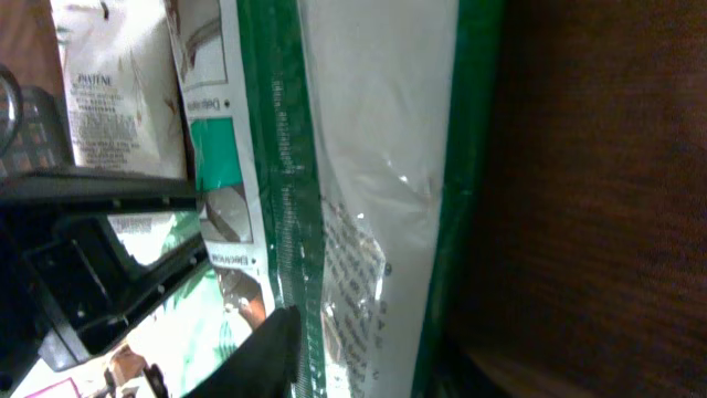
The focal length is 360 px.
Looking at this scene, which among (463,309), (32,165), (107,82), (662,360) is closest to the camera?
(662,360)

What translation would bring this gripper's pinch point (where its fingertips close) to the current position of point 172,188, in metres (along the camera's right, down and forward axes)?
(-0.067, -0.038, 0.040)

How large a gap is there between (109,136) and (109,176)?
0.067 m

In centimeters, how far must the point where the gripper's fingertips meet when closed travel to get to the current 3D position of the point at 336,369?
1.2

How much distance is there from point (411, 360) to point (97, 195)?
0.375 feet

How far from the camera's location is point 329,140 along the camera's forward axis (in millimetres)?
77

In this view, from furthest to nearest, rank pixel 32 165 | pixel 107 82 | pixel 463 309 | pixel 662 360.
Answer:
pixel 32 165 > pixel 107 82 > pixel 463 309 > pixel 662 360

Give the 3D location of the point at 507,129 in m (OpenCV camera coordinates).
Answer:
(0.030, -0.013, 0.068)

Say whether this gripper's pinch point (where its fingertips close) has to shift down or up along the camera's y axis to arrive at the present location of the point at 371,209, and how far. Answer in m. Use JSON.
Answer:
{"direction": "up", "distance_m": 0.033}

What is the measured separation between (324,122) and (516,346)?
64 millimetres

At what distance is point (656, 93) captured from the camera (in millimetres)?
51

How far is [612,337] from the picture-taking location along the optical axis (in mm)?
63

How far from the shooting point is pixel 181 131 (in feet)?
0.640

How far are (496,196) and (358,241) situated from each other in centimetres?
3.0

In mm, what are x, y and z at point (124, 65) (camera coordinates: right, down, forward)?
(-111, -65, 175)

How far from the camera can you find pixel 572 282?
0.066m

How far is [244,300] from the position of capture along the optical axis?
0.120m

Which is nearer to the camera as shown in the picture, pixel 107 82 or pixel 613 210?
pixel 613 210

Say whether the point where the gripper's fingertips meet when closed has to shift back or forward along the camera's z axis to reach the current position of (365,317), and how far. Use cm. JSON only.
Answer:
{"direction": "back", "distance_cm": 2.0}

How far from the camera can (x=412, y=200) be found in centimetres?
6.6

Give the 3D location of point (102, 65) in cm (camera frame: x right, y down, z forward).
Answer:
(-12.4, -6.6, 17.7)

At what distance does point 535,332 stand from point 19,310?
0.154 meters

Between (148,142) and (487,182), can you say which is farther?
(148,142)

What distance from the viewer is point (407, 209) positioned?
0.067m

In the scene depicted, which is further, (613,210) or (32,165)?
(32,165)

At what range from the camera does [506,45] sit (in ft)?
0.213

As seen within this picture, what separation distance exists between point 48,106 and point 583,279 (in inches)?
22.61
